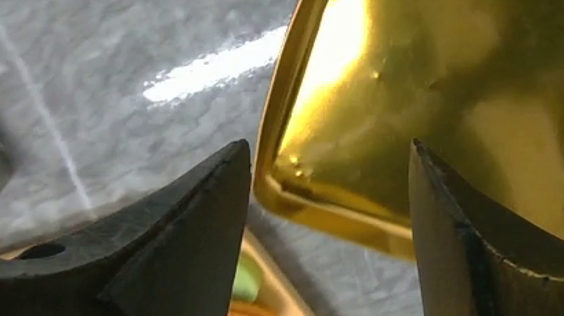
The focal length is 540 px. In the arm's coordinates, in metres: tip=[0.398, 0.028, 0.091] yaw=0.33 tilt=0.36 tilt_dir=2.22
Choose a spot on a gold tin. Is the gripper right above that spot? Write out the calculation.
Gold tin: pixel (515, 8)
Spot straight below the gripper: (356, 43)
Error right in the picture: about 0.058 m
Error up in the picture: about 0.016 m
Picture right, in the arm's axes = (cos(yaw), sin(yaw)) = (cos(0.33), sin(0.33)) = (0.946, 0.324)
Picture up, in the arm's axes = (-sin(yaw), cos(yaw)) = (-0.324, 0.946)
Move = error right * picture right + error up * picture up = 0.058 * (0.946, 0.324) + 0.016 * (-0.324, 0.946) = (0.050, 0.034) m
Target = tip + move = (0.398, 0.028) + (0.050, 0.034) = (0.448, 0.062) m
Distance to move = sqrt(0.050^2 + 0.034^2) = 0.060 m
Lined up (within 0.02 m)? 0.060 >= 0.02, so no
